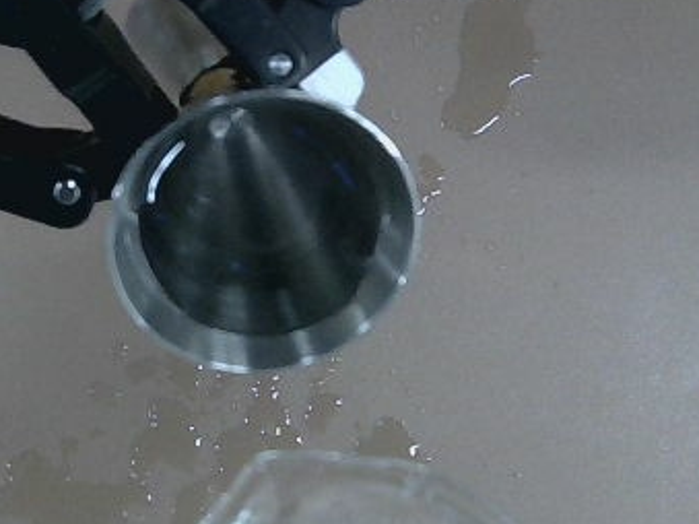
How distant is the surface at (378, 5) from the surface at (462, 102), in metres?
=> 0.051
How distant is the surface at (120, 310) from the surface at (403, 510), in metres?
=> 0.143
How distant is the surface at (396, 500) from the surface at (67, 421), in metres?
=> 0.139
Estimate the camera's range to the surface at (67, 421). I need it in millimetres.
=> 382
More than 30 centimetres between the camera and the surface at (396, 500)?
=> Yes.
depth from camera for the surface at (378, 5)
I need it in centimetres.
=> 37.3
